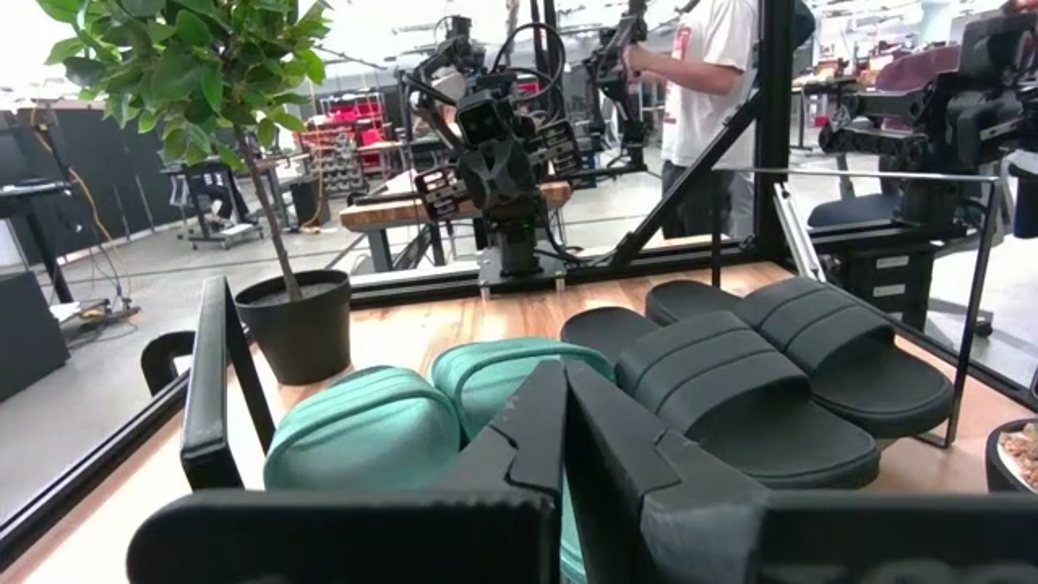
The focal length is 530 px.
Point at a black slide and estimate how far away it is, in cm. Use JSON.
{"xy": [878, 386], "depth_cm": 30.6}
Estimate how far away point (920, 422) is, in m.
0.285
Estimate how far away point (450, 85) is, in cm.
66.3
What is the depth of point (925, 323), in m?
0.785
